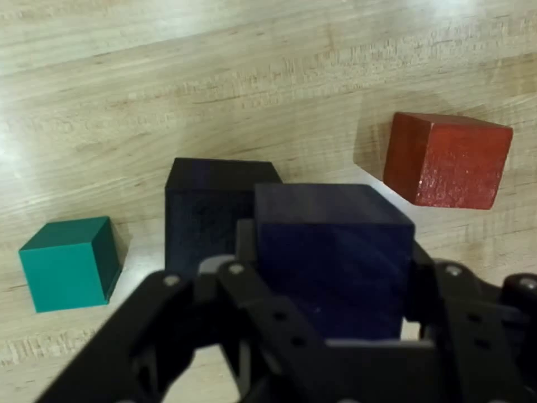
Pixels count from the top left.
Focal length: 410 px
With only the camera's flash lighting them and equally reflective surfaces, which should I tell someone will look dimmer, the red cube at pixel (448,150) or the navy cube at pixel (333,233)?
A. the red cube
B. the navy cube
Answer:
A
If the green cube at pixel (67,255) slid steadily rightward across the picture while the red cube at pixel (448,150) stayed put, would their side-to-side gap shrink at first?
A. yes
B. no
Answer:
A
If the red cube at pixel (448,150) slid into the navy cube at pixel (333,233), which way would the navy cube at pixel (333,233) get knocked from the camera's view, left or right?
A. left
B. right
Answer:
A
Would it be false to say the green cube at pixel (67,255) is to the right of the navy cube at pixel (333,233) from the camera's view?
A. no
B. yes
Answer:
B
